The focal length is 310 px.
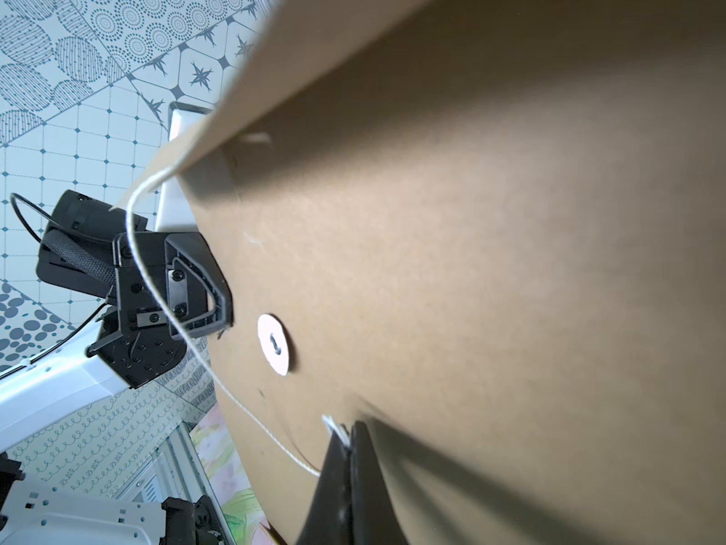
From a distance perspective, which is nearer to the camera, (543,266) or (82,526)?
(543,266)

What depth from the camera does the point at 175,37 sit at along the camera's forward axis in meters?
0.542

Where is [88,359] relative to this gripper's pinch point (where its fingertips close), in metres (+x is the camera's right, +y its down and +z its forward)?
(-0.234, 0.021, 0.156)

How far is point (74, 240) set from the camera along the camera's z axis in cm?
22.2

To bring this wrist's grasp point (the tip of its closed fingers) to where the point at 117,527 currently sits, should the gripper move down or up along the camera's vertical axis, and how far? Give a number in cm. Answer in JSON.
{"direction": "down", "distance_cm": 26.1}

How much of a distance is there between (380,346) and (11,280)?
70.2cm

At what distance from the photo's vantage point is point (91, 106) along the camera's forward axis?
48.4 centimetres

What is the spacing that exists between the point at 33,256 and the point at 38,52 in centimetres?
29.8

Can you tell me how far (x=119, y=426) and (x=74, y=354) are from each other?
0.534 m

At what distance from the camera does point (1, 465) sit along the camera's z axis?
0.310m

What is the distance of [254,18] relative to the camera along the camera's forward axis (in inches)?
24.89

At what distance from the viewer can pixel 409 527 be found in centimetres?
10.9

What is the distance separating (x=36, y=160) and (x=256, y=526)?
0.671 metres

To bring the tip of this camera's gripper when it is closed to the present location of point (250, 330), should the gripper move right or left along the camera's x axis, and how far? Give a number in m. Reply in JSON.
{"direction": "left", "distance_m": 0.053}

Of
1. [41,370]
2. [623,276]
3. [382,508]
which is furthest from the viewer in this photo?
[41,370]

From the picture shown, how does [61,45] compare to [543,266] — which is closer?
[543,266]

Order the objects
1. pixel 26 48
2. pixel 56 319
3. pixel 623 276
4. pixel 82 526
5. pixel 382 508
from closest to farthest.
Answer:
pixel 623 276 → pixel 382 508 → pixel 82 526 → pixel 26 48 → pixel 56 319

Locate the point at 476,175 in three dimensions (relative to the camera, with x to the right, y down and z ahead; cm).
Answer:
(1.6, -1.3, 4.4)

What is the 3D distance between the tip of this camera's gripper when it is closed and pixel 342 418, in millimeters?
13

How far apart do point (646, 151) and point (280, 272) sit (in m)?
0.092

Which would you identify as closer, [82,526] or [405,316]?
[405,316]

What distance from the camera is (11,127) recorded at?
1.400 ft

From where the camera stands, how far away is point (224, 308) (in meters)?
0.156

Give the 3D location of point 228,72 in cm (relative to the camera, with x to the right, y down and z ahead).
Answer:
(-28.5, -39.4, 62.2)

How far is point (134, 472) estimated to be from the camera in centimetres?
69.0

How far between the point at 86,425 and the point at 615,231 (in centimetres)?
87.1

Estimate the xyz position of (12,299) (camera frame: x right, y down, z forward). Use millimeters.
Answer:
(-586, 42, 474)
